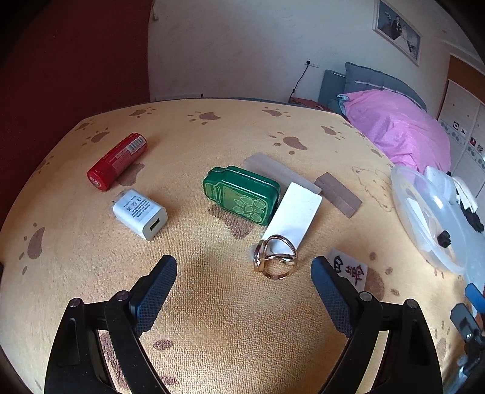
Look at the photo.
d(the white charger at [140, 214], the mahjong tile at [352, 270]): 17.7cm.
d(the pale wooden block at [280, 171], the white block at [293, 214]): 7.1cm.
d(the red tube at [117, 161], the green tin at [241, 194]): 15.4cm.
the pale wooden block at [280, 171] compared to the white block at [293, 214], nearer: The white block.
viewer distance to the red tube at [117, 161]: 17.7cm.
